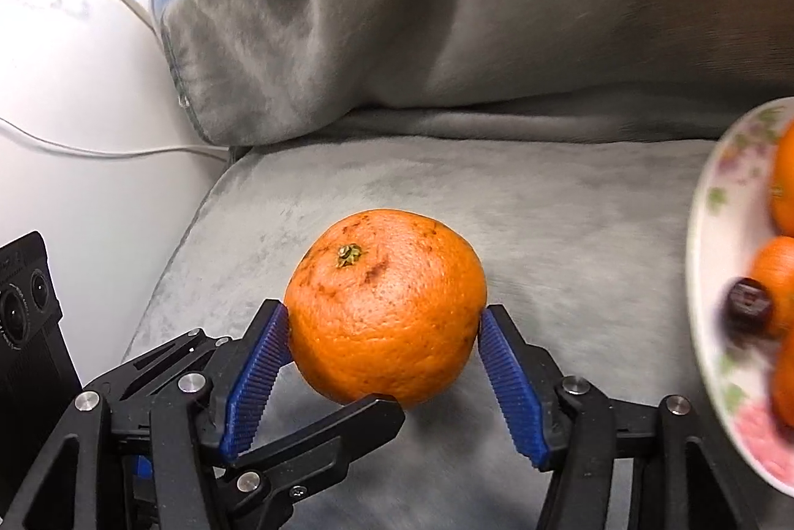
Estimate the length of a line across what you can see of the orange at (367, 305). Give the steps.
Real size ≈ 6.4 cm
Edges: (290, 282), (475, 337)
Apparent size = √((475 - 290)² + (337 - 282)²) = 193 px
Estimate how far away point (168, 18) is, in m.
0.304
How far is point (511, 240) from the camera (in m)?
0.188
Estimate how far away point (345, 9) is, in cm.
18.6
